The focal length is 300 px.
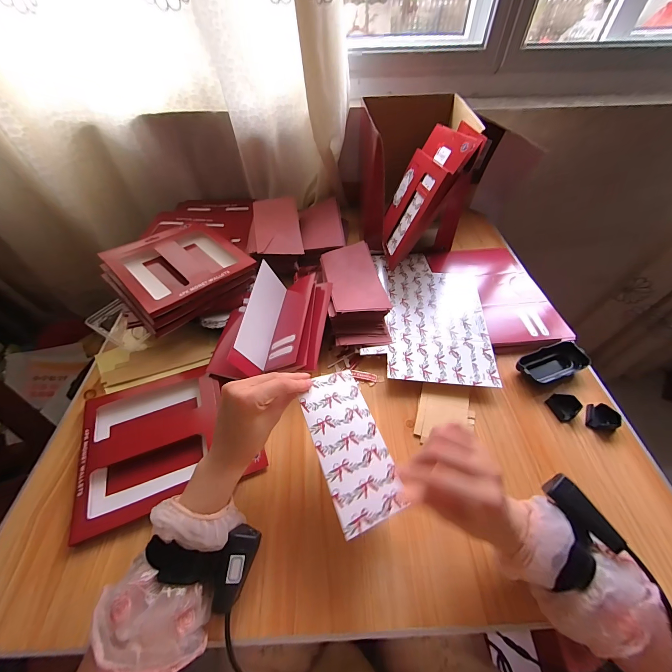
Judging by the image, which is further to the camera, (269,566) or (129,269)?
(129,269)

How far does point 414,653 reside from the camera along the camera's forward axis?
369 millimetres

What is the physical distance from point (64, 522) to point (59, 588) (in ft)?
0.23

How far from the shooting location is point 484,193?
0.80 metres

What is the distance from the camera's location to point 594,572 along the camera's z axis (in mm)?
272

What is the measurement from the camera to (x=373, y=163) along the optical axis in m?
0.54

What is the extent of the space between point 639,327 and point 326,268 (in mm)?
1379

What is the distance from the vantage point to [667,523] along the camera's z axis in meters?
0.35

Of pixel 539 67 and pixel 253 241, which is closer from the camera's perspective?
pixel 253 241

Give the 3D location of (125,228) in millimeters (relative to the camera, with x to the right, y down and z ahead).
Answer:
(-590, -303, 831)

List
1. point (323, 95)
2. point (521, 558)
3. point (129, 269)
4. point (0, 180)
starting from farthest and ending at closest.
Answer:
point (0, 180) > point (323, 95) > point (129, 269) > point (521, 558)

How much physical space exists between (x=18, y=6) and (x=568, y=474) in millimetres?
1180

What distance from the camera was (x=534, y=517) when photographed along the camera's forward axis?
0.29 m

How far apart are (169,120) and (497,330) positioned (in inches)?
32.85

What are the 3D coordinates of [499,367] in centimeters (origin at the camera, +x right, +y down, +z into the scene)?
(27.8, 5.4, 50.3)

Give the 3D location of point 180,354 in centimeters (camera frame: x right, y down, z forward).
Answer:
(-28.3, 3.4, 53.7)

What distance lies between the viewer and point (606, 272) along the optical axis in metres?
1.17

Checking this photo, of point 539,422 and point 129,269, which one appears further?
point 129,269

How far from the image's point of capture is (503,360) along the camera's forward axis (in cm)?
50.6

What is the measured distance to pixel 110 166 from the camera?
737 mm

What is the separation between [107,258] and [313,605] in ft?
2.04

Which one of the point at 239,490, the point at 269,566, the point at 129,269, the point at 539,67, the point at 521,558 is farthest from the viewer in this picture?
the point at 539,67

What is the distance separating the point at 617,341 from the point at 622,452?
116.7 centimetres
